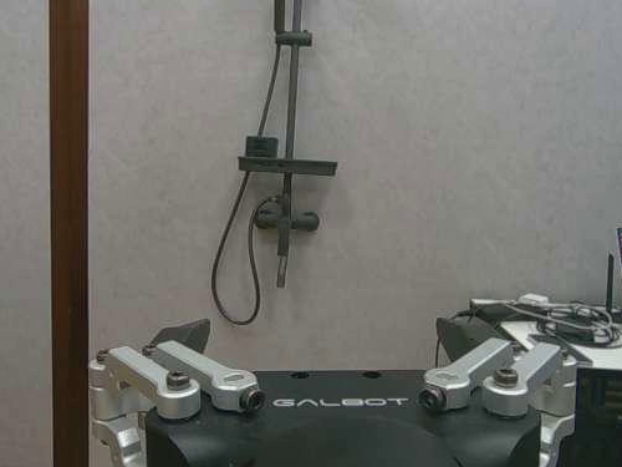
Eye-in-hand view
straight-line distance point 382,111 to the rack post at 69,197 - 3.3ft.
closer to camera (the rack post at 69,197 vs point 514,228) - The rack post at 69,197.
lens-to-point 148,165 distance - 4.8ft.
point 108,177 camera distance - 4.9ft.
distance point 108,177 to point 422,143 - 3.1ft.
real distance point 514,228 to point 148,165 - 3.7ft.
